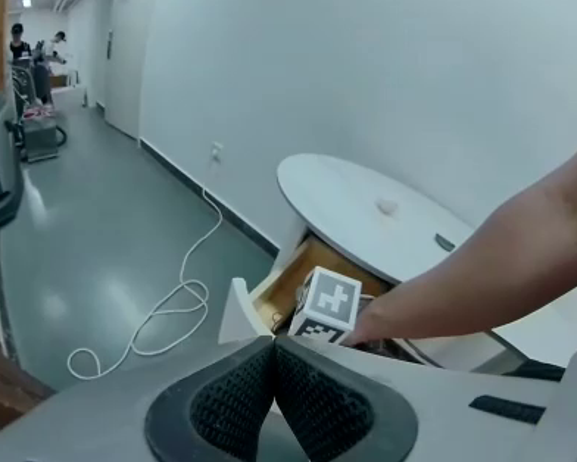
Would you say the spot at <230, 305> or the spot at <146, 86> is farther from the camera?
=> The spot at <146, 86>
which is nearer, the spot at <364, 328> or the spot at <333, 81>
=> The spot at <364, 328>
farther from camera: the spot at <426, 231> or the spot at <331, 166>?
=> The spot at <331, 166>
